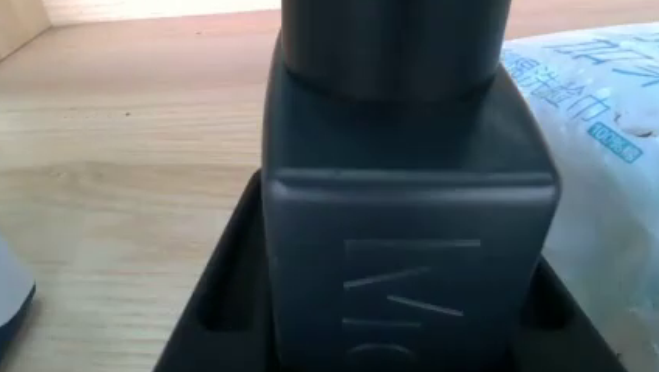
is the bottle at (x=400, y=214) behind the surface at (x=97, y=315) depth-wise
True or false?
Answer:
false
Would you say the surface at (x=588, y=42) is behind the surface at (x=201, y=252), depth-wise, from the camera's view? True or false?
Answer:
false
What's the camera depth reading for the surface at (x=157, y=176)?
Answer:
It's about 24.0 centimeters away.
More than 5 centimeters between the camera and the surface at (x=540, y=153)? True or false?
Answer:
true
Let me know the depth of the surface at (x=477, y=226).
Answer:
It's 6.1 centimeters away.
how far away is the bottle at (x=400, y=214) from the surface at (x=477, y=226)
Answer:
Estimated: 1.0 centimeters.
